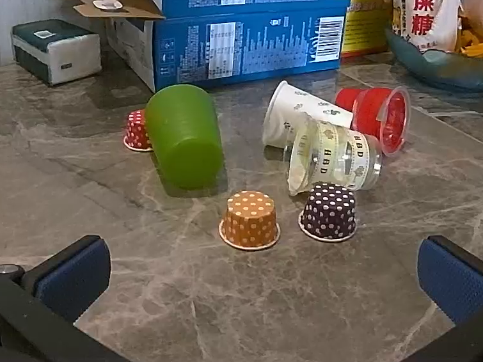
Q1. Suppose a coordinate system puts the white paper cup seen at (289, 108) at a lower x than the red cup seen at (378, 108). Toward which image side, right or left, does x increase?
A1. Right.

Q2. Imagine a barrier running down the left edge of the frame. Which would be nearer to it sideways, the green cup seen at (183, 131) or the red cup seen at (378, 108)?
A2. The green cup.

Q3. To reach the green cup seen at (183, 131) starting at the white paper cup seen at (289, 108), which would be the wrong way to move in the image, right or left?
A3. Right.

